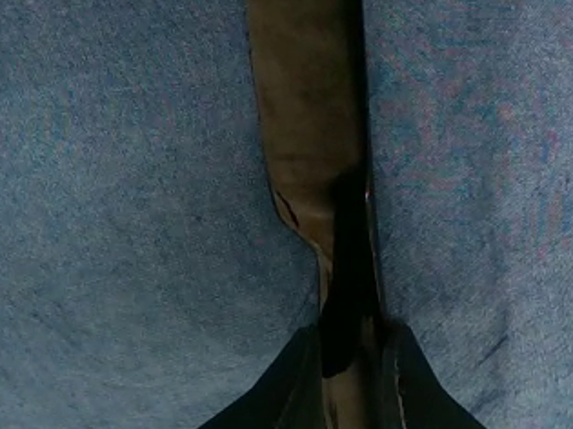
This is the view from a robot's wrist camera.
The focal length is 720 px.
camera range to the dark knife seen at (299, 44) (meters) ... 0.119
